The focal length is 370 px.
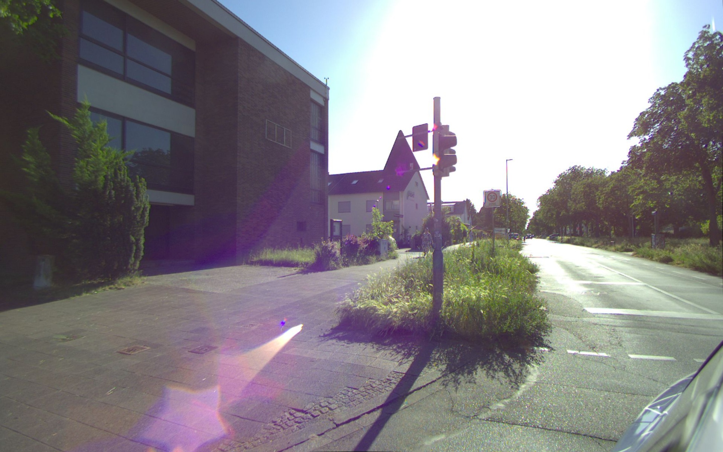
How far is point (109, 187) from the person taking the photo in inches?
386

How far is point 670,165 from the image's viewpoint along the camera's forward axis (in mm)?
20876

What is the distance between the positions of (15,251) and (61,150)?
3656 mm

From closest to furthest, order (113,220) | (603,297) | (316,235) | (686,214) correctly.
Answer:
(603,297)
(113,220)
(316,235)
(686,214)

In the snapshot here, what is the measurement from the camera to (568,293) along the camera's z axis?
933cm

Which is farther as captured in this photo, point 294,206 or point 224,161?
point 294,206

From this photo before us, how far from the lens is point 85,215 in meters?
9.36

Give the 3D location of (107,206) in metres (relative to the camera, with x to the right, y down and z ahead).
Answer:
(-6.32, -0.36, 9.46)

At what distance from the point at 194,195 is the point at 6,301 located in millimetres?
8441

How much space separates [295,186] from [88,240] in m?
11.1

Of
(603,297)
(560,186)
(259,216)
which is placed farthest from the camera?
(560,186)

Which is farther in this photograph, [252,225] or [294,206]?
[294,206]

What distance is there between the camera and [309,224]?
21048 mm

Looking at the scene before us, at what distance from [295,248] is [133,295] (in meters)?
9.72

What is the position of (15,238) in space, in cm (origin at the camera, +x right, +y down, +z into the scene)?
(-1103, 54, 1208)

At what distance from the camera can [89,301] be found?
318 inches

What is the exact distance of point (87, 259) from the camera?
31.4 feet

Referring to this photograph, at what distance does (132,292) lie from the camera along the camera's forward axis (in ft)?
29.8

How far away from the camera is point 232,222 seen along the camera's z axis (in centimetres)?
1575

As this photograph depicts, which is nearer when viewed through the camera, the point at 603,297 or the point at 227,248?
the point at 603,297

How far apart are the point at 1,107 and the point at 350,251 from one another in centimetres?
1333

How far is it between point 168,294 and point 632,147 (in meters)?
26.2

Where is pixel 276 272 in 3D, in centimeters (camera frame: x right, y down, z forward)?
(-278, 170, 1303)
